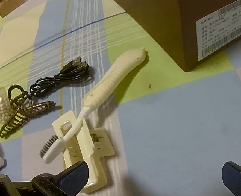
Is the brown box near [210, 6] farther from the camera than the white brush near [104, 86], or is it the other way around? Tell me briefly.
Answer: the white brush
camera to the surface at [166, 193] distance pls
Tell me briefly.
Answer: Somewhere near 17.6 cm.
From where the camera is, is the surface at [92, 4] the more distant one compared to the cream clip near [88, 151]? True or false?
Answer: True.
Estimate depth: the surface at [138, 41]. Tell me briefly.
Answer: Close to 28.4 cm.
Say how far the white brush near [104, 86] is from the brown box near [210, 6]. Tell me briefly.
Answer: Looks like 13.8 cm.
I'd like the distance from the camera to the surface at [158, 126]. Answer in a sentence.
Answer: The surface at [158, 126] sits about 21.3 cm away.
